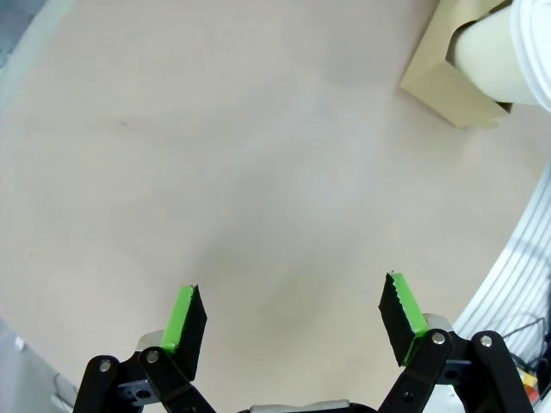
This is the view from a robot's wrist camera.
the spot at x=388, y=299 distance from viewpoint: 0.124 m
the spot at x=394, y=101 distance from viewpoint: 0.292 m
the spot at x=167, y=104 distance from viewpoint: 0.282 m
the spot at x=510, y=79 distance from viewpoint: 0.169 m
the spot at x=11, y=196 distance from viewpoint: 0.282 m
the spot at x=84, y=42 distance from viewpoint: 0.269 m
